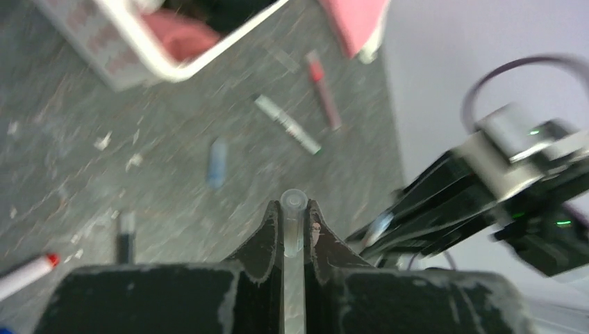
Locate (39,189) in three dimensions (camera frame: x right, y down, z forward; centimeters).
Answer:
(-15.7, 1.3, 17.9)

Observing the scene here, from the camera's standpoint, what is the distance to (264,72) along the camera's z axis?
345 mm

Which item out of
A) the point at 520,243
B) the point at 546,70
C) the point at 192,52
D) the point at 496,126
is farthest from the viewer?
the point at 546,70

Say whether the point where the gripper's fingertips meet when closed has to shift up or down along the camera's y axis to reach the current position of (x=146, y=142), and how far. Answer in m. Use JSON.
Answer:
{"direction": "up", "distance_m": 0.039}

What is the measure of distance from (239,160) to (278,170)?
0.063 meters

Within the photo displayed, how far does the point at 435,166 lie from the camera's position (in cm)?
27.3

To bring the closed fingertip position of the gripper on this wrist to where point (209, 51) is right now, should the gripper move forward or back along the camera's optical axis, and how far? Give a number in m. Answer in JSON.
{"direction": "forward", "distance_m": 0.034}

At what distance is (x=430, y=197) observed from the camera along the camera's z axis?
273 mm

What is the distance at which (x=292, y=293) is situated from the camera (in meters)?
0.368

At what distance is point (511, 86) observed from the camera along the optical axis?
59.1 cm

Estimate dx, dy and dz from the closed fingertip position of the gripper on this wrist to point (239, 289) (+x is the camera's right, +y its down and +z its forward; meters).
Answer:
(-0.005, -0.004, -0.114)

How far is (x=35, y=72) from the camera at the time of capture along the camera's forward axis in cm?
18.0

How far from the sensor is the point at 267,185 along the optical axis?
1.120 feet

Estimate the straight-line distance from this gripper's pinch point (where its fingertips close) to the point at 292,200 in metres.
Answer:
0.015

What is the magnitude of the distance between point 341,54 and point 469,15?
298 millimetres

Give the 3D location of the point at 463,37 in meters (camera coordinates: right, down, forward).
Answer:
(0.333, -0.263, 0.603)

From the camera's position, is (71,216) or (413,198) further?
(413,198)

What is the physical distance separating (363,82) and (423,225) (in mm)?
366

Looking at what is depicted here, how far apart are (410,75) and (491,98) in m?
0.173

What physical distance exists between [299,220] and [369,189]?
46.8cm

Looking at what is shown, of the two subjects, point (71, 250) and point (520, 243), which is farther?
point (520, 243)

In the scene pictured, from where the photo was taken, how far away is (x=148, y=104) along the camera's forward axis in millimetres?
235

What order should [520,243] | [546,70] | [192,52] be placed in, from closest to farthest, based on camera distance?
[192,52]
[520,243]
[546,70]

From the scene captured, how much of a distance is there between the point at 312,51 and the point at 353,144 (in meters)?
0.173

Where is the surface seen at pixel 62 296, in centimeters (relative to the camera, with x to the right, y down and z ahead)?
(-2.6, 1.4, 3.2)

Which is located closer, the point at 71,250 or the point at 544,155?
the point at 71,250

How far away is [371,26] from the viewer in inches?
21.07
